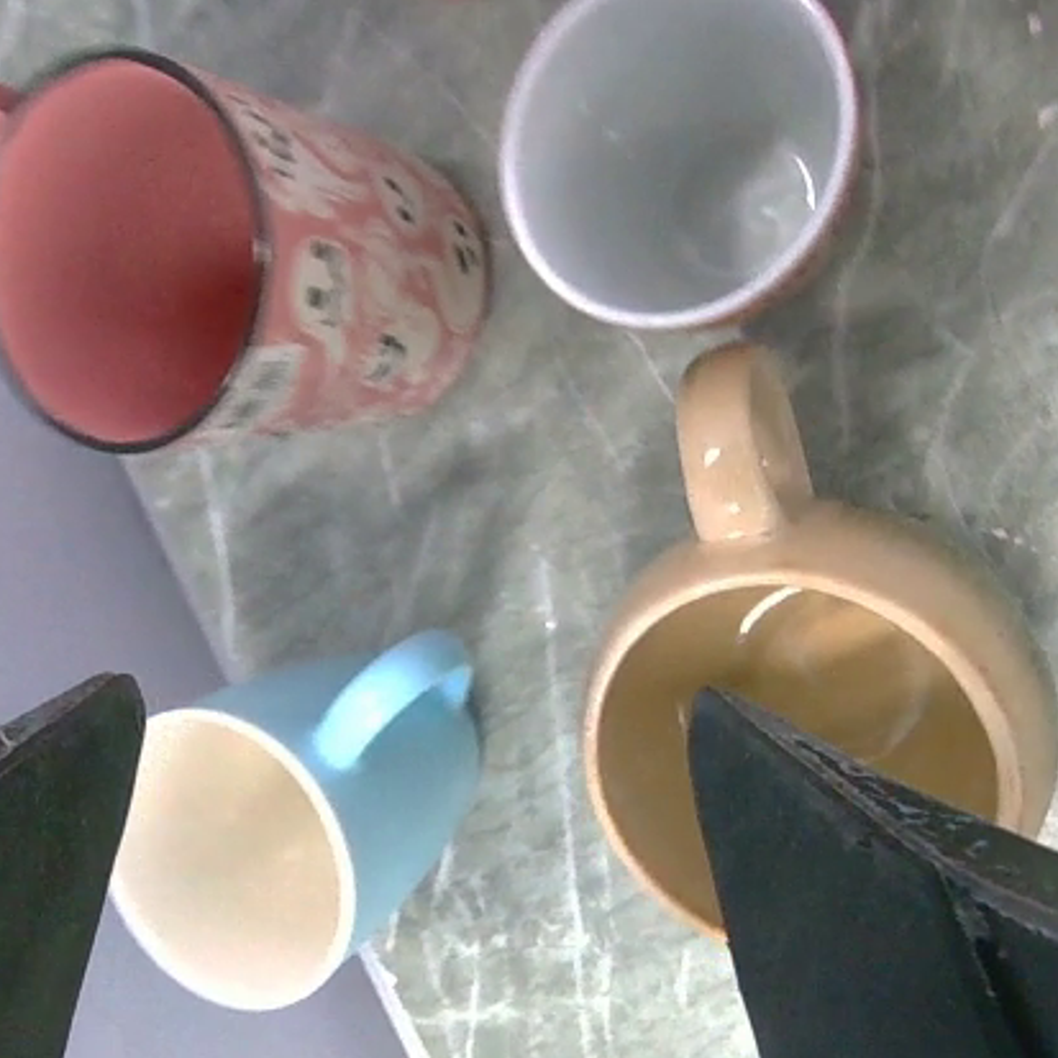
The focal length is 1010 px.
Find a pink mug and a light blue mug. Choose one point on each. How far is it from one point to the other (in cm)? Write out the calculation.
Pink mug: at (213, 262), depth ~ 30.0 cm
Light blue mug: at (260, 826), depth ~ 31.1 cm
Offset in the image plane ~ 17.2 cm
Depth offset = 31.1 - 30.0 = 1.1 cm
Straight-line distance = sqrt(offset in the image plane**2 + depth offset**2) = sqrt(17.2**2 + 1.1**2) = 17.2 cm
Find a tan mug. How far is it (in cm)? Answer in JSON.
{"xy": [910, 608], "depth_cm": 18.7}
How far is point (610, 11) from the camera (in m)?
0.195
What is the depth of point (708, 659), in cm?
26.2
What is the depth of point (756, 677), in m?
0.278
